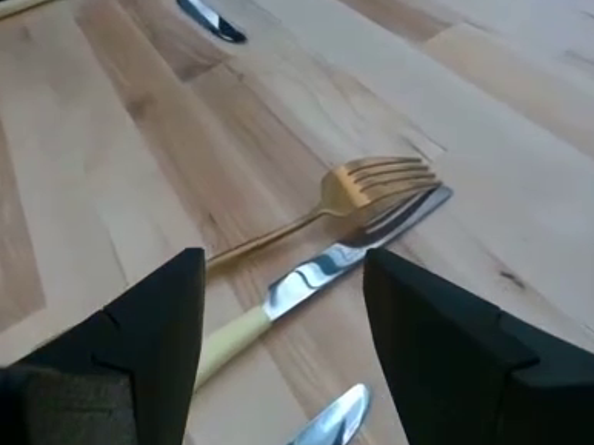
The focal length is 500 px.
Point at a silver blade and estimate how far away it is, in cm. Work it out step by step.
Location: (317, 273)
Opposite edges: (264, 307), (447, 188)
Size in pixels = sqrt((447 - 264)^2 + (307 - 188)^2) = 218 px
Real size ≈ 10.5 cm
Depth = focal length * real size / size in pixels = 500 * 10.5 / 218 = 24.1 cm
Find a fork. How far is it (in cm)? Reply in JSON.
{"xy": [379, 180], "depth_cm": 23.7}
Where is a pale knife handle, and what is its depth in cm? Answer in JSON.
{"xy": [236, 336], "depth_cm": 21.9}
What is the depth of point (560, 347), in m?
0.064
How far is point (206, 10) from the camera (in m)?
0.412
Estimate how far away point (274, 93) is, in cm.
32.2
